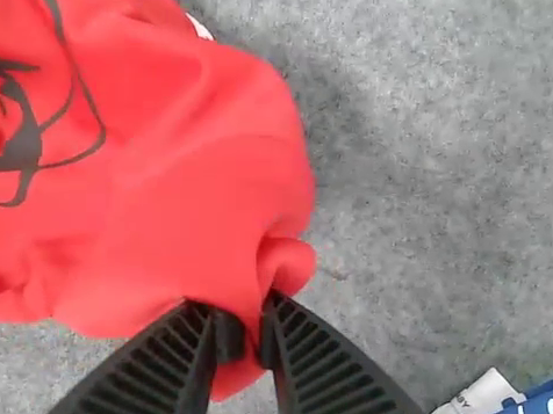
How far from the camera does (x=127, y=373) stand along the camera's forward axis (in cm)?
9.8

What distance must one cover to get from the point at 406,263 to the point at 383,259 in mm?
12

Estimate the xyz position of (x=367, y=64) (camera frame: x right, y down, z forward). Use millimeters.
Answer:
(43, -68, 249)

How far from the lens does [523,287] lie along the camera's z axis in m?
0.272

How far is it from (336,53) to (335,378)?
0.596 feet

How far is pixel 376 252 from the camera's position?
0.258 meters

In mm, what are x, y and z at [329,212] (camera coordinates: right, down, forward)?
(26, 3, 253)

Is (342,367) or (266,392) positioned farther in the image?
(266,392)

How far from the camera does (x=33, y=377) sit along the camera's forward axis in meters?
0.238

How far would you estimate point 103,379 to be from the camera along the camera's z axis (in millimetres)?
93

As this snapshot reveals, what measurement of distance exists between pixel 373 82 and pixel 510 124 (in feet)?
0.246

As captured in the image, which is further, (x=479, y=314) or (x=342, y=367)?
(x=479, y=314)

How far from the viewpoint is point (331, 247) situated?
254 millimetres

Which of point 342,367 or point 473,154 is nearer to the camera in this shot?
point 342,367

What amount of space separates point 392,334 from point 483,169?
0.312 feet

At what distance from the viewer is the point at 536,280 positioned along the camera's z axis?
0.273 metres

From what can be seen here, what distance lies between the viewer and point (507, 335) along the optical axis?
0.273 metres
